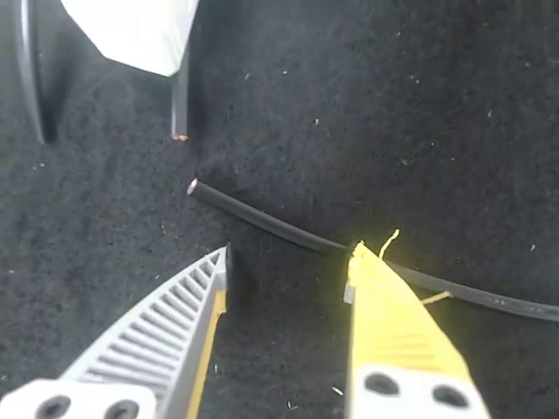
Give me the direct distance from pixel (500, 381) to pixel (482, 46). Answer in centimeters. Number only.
11.4

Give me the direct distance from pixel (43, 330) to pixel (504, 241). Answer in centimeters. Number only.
15.3

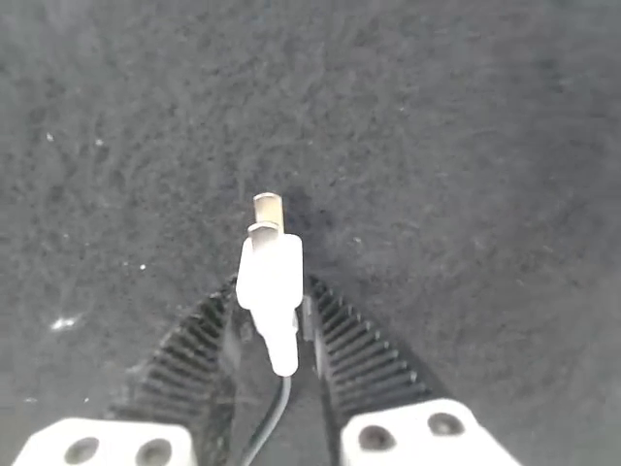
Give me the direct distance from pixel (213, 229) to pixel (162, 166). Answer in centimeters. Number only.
2.0

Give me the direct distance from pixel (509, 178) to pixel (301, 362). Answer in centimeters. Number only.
7.9

